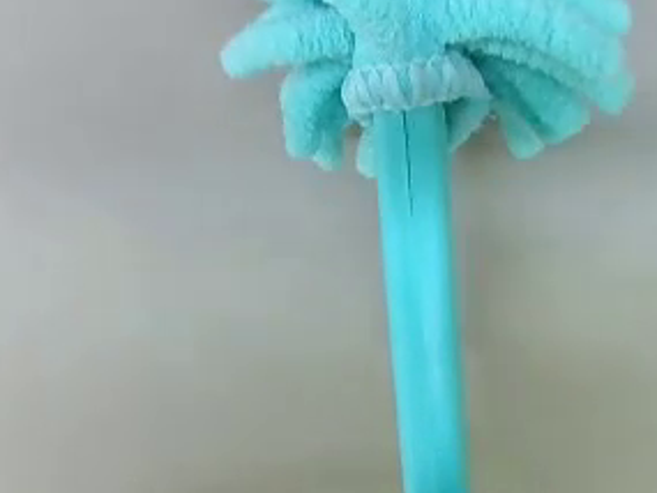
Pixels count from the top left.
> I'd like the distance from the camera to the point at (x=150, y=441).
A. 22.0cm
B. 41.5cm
A
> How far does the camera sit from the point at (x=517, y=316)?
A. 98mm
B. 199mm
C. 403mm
B
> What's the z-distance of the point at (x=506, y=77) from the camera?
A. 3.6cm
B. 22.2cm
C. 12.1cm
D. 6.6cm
C
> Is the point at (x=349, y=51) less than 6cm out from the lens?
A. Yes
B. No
B
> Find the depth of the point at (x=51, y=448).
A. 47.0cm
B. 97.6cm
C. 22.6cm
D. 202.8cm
C
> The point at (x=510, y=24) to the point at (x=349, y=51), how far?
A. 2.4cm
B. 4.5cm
A
